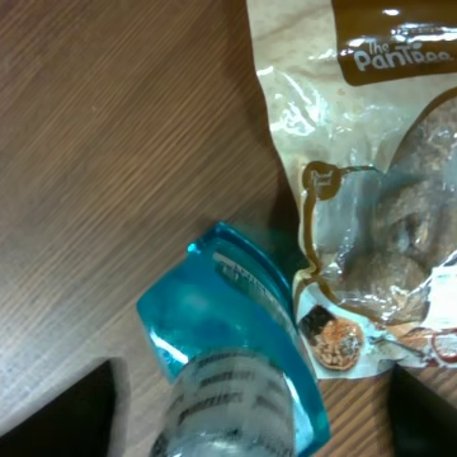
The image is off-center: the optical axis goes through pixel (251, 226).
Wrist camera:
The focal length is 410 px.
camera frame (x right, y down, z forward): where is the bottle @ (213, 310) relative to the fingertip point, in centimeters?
(-1.1, -1.1, 2.6)
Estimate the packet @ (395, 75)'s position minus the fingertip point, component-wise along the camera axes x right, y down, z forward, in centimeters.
(7.5, -11.4, 11.8)
